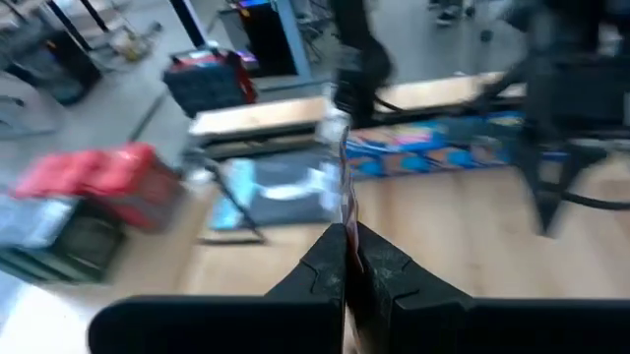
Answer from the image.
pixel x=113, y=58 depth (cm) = 344
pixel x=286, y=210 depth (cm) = 51
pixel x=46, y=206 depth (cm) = 29
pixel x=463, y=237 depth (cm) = 42
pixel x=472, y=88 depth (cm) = 58
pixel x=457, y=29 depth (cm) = 223
